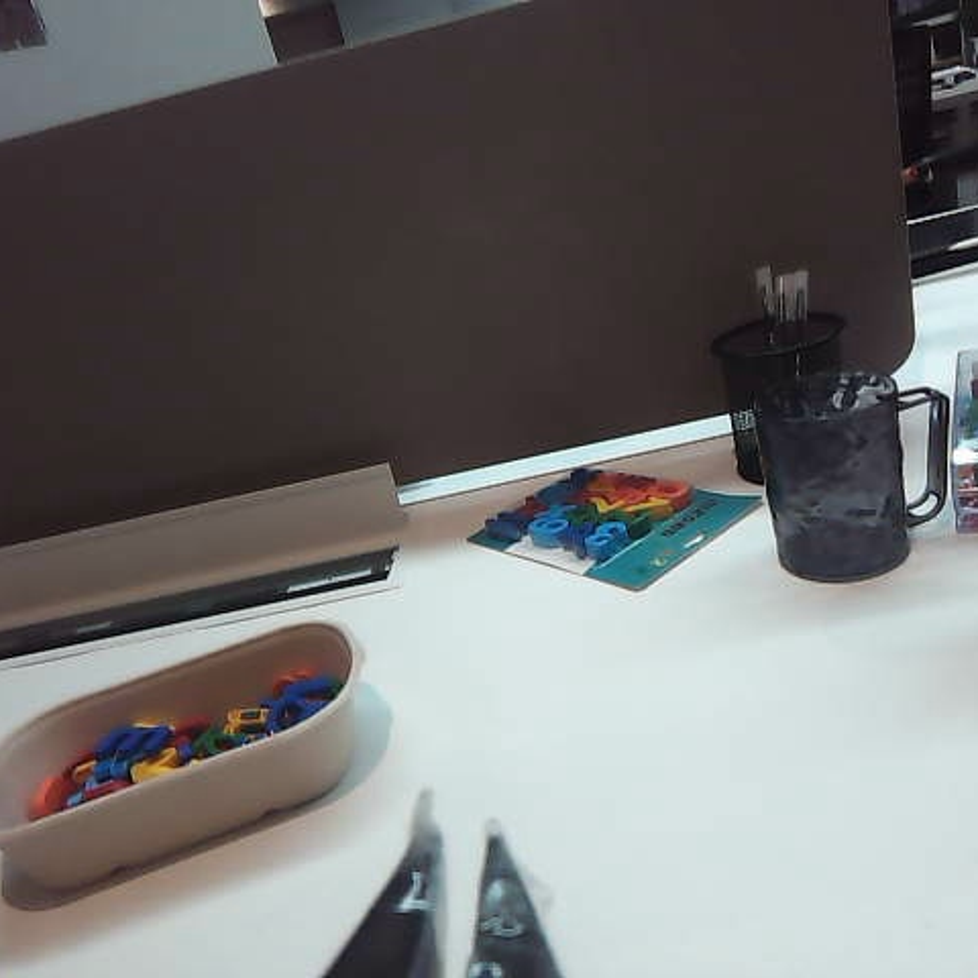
my fingertips and the cup at (826,426), less than 200 mm apart? Answer yes or no.

No.

Check whether the beige bowl at (147,820) sits less than 220 mm away from the jaw tips. Answer yes or no.

No.

